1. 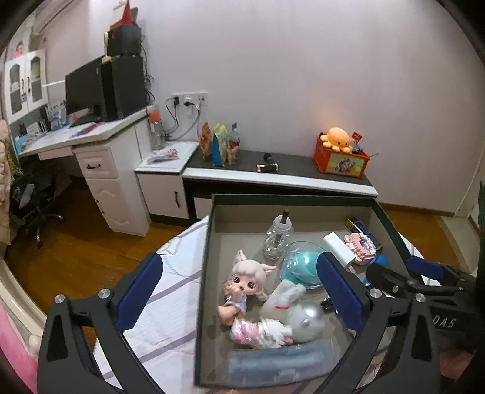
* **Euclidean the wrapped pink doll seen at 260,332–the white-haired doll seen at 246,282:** 5.5cm
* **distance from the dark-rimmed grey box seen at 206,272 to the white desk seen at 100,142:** 89.7cm
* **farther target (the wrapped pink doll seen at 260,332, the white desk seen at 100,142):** The white desk
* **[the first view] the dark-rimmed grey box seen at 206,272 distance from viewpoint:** 18.7cm
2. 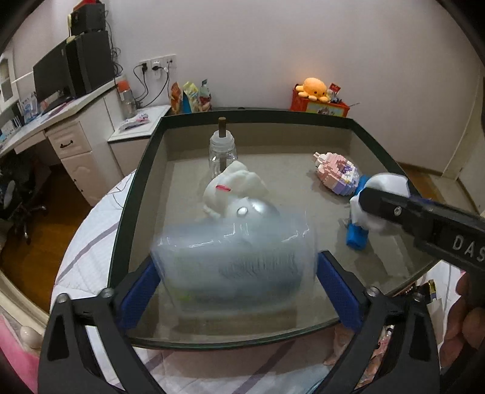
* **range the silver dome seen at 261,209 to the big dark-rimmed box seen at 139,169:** 10.7cm
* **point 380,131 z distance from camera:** 120.2cm
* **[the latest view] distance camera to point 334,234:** 16.5cm
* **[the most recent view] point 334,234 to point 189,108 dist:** 94.9cm
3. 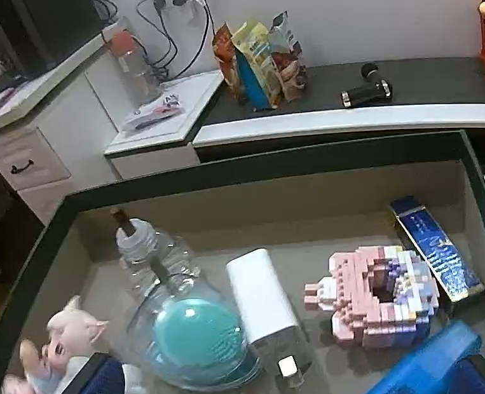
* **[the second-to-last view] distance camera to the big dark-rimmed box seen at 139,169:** 14.4cm
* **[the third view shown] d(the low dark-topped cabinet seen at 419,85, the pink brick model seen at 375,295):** 90.4cm
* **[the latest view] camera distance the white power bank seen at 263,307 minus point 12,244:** -170.6cm
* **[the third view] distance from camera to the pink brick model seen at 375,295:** 17.5cm
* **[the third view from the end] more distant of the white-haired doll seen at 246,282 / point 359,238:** Point 359,238
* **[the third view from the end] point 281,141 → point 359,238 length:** 105.0cm
